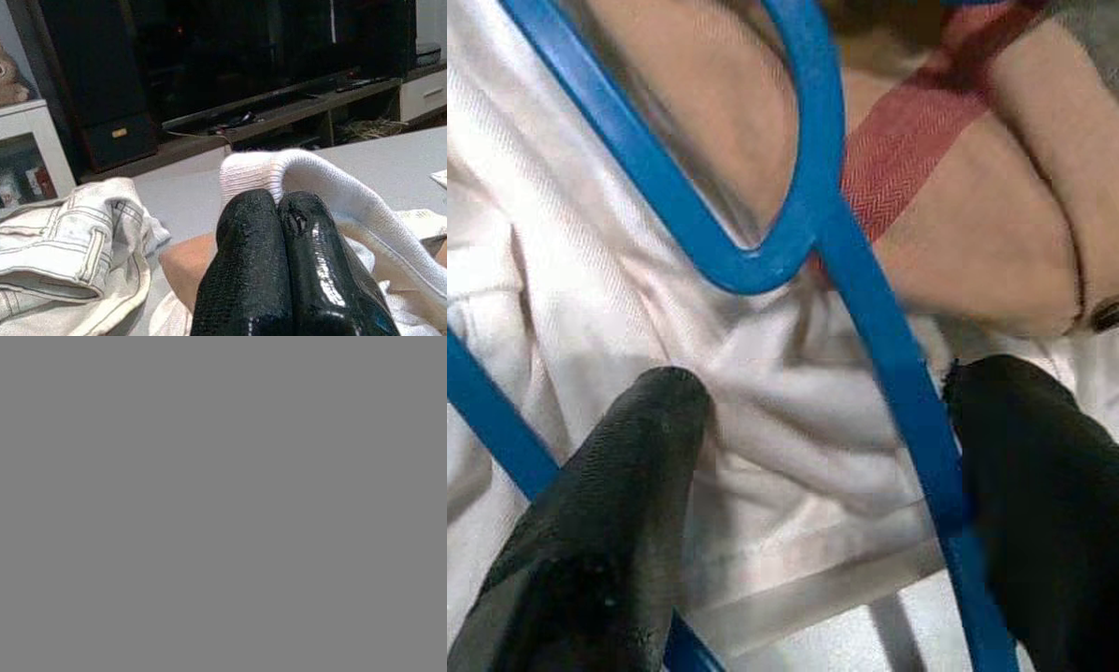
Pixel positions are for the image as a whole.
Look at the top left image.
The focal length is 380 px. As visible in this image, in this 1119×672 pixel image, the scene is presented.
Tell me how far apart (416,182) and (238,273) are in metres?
0.543

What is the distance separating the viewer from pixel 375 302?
62 mm

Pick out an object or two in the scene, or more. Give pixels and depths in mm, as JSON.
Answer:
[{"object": "lifted white collar", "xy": [334, 186], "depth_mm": 119}]

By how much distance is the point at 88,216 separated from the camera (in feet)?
1.204

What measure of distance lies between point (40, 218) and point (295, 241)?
1.274 ft

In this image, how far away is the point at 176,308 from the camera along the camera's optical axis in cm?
32.4

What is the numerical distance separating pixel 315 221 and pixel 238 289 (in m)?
0.025

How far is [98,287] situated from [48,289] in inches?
1.99

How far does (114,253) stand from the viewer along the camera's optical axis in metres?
0.392

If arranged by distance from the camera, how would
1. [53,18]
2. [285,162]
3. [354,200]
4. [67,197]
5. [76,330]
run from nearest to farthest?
[285,162]
[354,200]
[76,330]
[67,197]
[53,18]

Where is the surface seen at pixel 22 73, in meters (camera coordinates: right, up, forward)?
(-0.710, 0.333, 1.368)

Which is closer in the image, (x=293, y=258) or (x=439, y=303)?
(x=293, y=258)

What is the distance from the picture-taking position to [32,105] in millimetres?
1107

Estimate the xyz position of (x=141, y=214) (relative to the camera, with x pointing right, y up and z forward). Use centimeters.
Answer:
(-9.1, -5.2, 42.2)

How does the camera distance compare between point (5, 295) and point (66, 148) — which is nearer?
point (5, 295)

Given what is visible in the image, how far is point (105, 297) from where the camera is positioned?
1.170 ft

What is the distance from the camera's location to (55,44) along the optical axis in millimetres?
1144

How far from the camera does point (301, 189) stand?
114 millimetres
